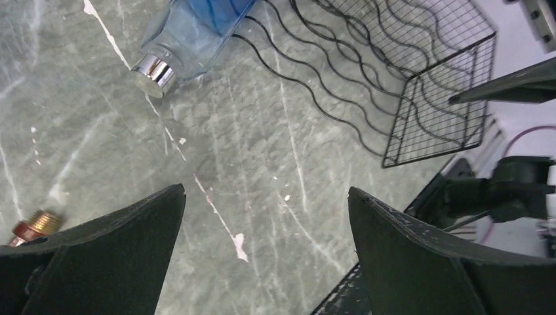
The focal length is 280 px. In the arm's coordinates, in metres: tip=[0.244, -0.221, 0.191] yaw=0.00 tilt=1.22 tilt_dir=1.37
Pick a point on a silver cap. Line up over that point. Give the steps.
Silver cap: at (151, 70)
Going straight down, the gripper lands at: (190, 215)
Gap right in the image ≈ -0.060 m
Gap up in the image ≈ 0.114 m
Image right, in the arm's axes = (cos(yaw), sin(yaw)) = (cos(0.00), sin(0.00)) = (1.000, 0.000)
Image up, in the arm's axes = (-sin(yaw), cos(yaw)) = (0.000, 1.000)
Move = gap right × image right + gap up × image up = -0.060 × (1.000, 0.000) + 0.114 × (0.000, 1.000) = (-0.060, 0.114) m
New position = tip + move = (0.244, -0.221) + (-0.060, 0.114) = (0.184, -0.107) m
Distance to move = √((-0.060)² + 0.114²) = 0.129 m
Lined up before moving (within 0.02 m)? 0.129 ≥ 0.02, so no
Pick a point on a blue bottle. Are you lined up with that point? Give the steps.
Blue bottle: at (191, 27)
Going straight down, the gripper lands at: (190, 215)
Gap right in the image ≈ -0.033 m
Gap up in the image ≈ 0.161 m
Image right, in the arm's axes = (cos(yaw), sin(yaw)) = (cos(0.00), sin(0.00)) = (1.000, 0.000)
Image up, in the arm's axes = (-sin(yaw), cos(yaw)) = (0.000, 1.000)
Move = gap right × image right + gap up × image up = -0.033 × (1.000, 0.000) + 0.161 × (0.000, 1.000) = (-0.033, 0.161) m
New position = tip + move = (0.244, -0.221) + (-0.033, 0.161) = (0.211, -0.060) m
Distance to move = √((-0.033)² + 0.161²) = 0.164 m
Lined up (within 0.02 m)? 0.164 ≥ 0.02, so no
